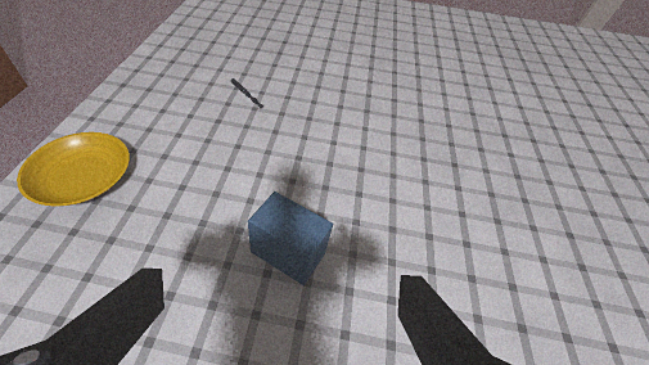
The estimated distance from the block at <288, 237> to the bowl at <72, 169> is twenty-eight centimetres.
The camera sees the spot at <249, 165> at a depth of forty centimetres.
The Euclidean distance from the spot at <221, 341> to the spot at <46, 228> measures twenty-two centimetres.
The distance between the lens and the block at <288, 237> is twenty-seven centimetres.
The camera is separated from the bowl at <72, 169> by thirty-five centimetres.
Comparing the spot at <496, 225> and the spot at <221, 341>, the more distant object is the spot at <496, 225>.
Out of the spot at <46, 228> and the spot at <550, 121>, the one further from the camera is the spot at <550, 121>.
